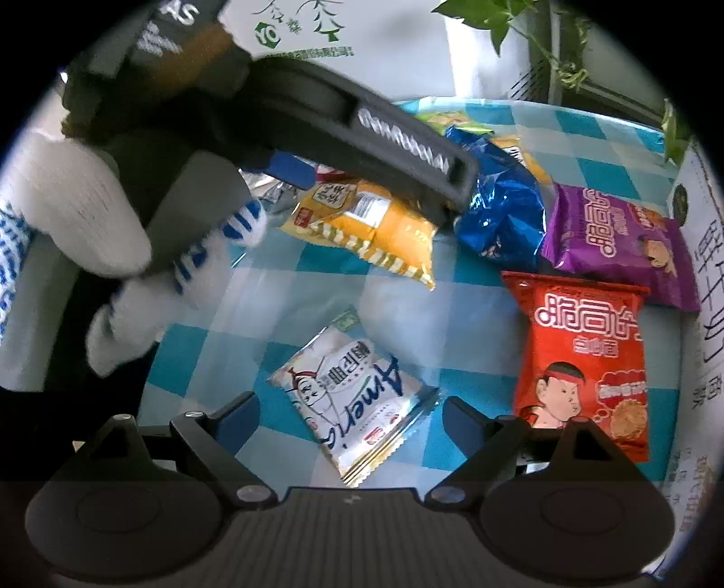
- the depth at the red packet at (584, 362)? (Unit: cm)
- about 13.0 cm
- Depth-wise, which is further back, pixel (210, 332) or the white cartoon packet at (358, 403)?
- pixel (210, 332)
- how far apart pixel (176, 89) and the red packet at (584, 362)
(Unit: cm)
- about 18.7 cm
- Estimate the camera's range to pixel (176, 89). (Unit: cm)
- about 6.1 cm
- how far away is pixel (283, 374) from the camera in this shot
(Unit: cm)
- about 18.5 cm
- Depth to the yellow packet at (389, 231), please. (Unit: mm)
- about 185 mm
